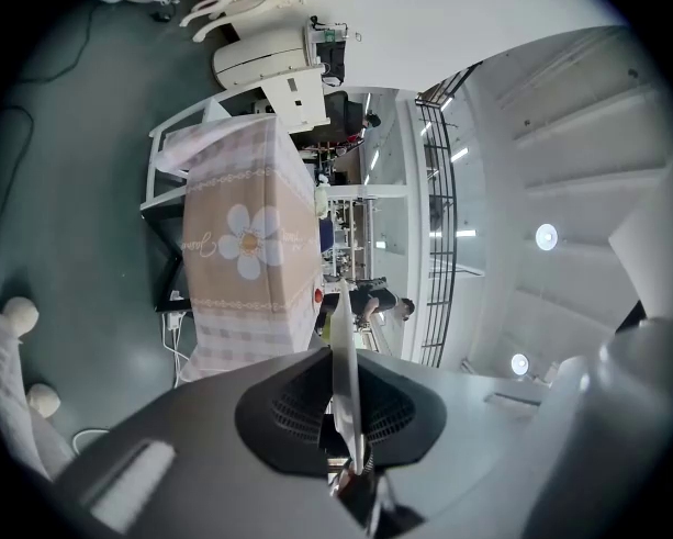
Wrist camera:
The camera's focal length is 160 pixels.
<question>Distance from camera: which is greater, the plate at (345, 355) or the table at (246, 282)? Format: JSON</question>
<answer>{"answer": "table"}</answer>
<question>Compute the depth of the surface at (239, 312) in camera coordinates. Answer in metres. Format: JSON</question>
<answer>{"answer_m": 0.381}</answer>
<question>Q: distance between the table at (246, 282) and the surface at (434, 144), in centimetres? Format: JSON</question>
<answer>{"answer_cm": 456.8}</answer>
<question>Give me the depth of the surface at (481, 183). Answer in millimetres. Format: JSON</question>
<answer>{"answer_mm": 3124}</answer>
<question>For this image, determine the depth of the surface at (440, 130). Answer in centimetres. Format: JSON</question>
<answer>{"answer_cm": 284.8}</answer>
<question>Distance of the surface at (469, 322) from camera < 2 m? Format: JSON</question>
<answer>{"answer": false}</answer>
